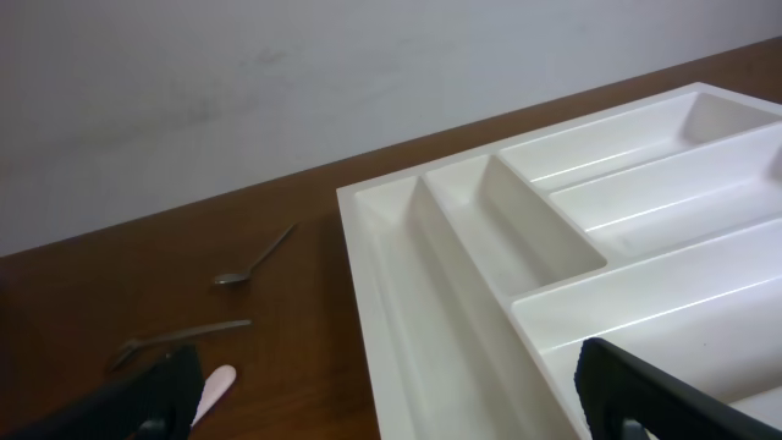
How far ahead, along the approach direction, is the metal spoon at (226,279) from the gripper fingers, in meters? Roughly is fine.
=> 0.28 meters
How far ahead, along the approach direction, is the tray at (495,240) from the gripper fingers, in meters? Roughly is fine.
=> 0.27 meters
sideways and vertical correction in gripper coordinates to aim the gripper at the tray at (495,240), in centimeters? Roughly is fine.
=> 10 centimeters to the right, 11 centimeters down
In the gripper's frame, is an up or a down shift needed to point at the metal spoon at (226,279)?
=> down
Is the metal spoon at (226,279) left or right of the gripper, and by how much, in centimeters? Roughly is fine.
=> 18 centimeters to the left
